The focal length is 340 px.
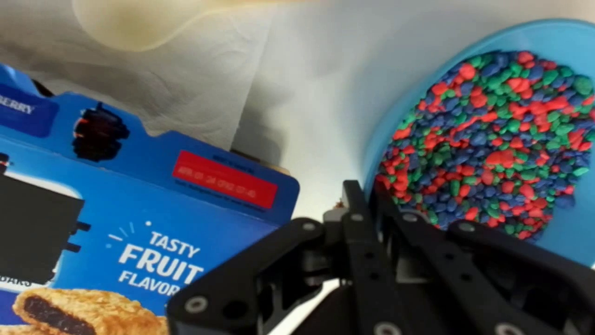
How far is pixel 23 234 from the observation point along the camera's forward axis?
148mm

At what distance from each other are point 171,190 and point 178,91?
0.176 feet

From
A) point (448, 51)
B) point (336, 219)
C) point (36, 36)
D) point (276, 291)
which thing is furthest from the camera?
point (448, 51)

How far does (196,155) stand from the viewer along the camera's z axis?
0.162 metres

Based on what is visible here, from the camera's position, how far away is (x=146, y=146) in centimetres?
15.4

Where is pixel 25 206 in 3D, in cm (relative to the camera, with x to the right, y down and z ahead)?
(-11.6, 1.6, 14.5)

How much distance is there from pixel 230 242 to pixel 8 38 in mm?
140

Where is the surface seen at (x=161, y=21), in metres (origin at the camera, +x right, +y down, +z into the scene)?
(-0.066, -0.071, 0.163)

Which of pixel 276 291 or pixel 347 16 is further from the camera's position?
pixel 347 16

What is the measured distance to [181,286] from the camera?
177mm

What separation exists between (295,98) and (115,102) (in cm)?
9.4

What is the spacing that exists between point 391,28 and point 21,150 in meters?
0.190

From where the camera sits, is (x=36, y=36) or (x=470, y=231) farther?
(x=36, y=36)

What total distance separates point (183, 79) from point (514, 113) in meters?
0.185

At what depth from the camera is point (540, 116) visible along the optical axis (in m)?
0.198

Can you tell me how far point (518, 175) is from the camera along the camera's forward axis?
0.692 ft

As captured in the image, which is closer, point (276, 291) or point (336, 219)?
point (276, 291)

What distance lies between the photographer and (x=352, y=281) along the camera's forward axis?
0.284ft

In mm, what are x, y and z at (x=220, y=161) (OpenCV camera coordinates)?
(-39, -4, 166)

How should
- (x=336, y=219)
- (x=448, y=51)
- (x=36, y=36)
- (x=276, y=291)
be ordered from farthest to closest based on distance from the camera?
(x=448, y=51)
(x=36, y=36)
(x=336, y=219)
(x=276, y=291)

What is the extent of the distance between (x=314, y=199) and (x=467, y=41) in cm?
13.7

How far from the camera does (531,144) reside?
0.205 meters

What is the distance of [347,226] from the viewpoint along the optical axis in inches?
4.76
